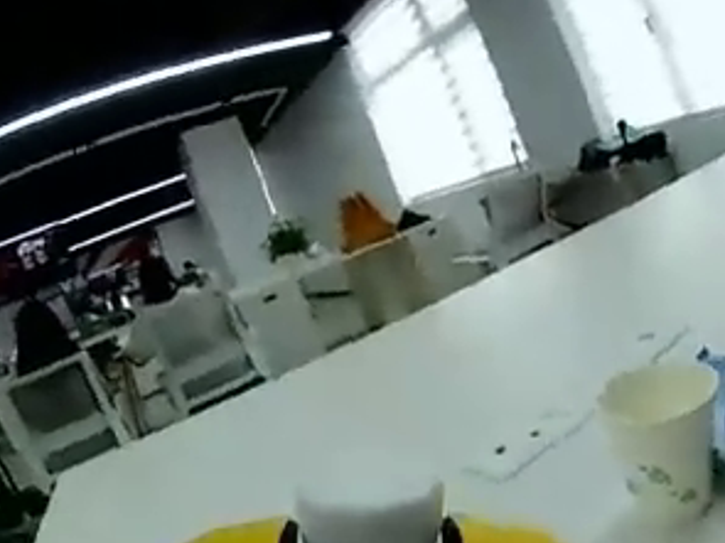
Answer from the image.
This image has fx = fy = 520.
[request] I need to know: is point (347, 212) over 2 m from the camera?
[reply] Yes
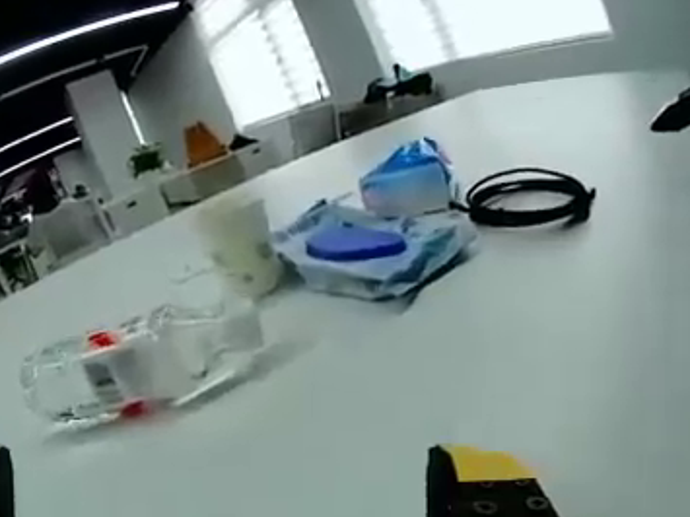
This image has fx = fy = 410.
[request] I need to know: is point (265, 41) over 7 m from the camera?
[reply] No
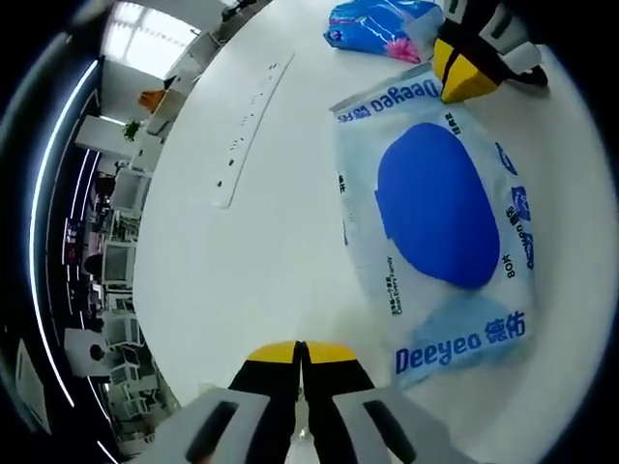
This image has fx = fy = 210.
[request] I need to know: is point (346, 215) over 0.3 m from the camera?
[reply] No
